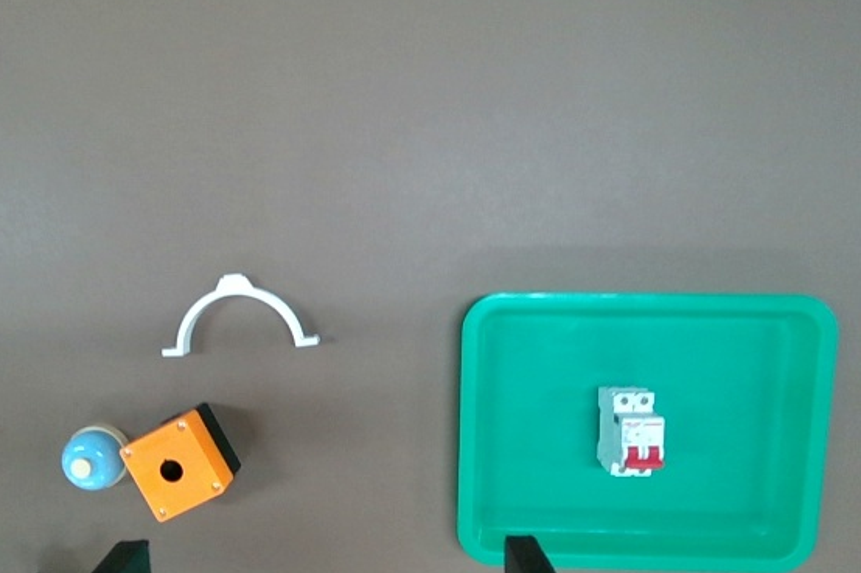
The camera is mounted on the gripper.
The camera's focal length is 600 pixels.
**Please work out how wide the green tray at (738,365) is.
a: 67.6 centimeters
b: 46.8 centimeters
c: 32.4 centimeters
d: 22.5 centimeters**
c

